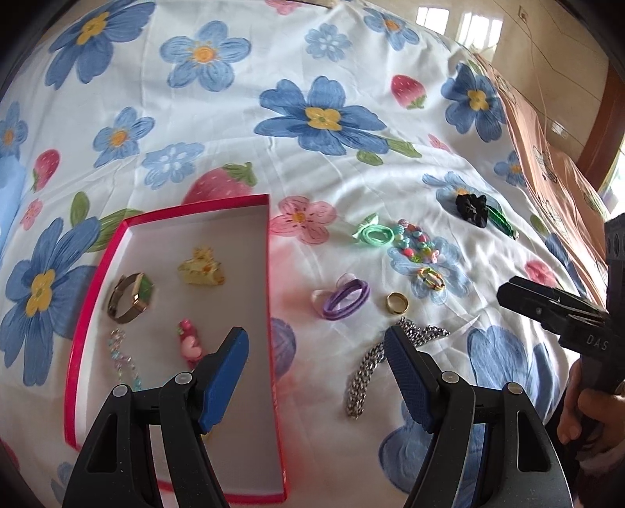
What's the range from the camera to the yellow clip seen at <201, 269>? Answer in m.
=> 0.202m.
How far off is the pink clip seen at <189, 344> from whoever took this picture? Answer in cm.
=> 16.7cm.
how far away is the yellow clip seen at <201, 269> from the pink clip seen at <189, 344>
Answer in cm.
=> roughly 6.9cm
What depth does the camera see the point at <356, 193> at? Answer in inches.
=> Roughly 12.3in.
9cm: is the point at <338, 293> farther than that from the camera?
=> yes
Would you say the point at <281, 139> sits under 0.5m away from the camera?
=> yes
